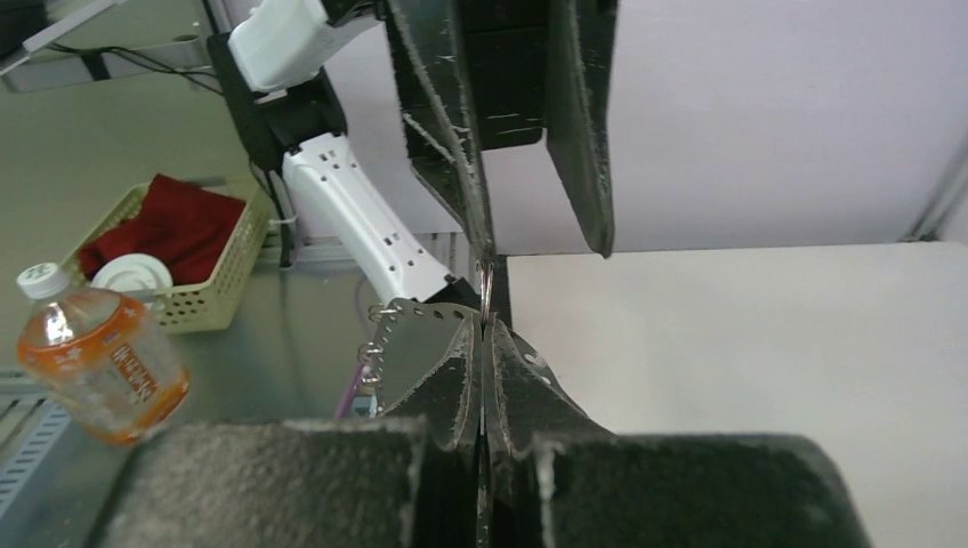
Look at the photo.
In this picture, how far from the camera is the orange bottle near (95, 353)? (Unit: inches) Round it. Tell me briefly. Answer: From where the picture was taken, the orange bottle near (95, 353) is about 17 inches away.
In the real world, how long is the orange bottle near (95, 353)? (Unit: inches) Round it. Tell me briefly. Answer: The maximum extent of the orange bottle near (95, 353) is roughly 8 inches.
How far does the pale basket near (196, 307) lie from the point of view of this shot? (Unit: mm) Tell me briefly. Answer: The estimated depth of the pale basket near (196, 307) from the camera is 609 millimeters.
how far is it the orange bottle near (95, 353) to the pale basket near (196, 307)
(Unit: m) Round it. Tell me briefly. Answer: Straight-line distance, the orange bottle near (95, 353) to the pale basket near (196, 307): 0.17 meters.
